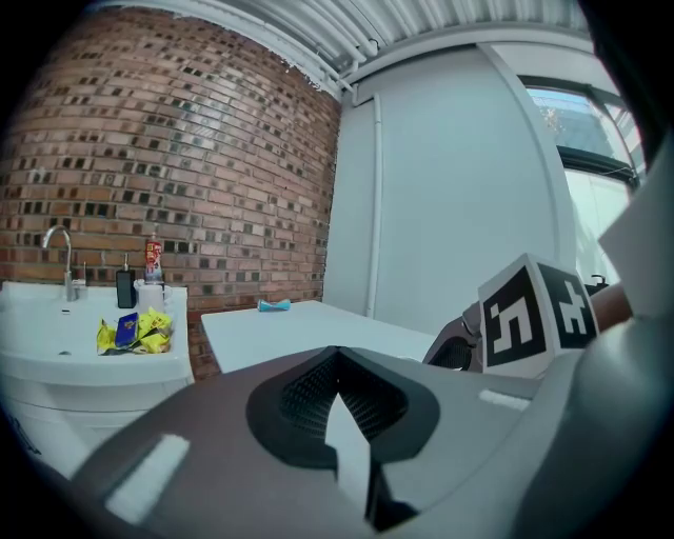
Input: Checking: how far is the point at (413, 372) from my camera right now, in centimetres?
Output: 6.1 cm
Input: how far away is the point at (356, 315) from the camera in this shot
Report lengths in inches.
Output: 28.8 in
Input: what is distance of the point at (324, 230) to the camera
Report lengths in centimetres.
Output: 111.9 cm
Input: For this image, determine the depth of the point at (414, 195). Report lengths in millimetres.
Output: 755 mm
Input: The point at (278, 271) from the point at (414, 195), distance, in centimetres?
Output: 86.2 cm
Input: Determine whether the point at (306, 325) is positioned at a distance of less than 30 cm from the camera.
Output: no
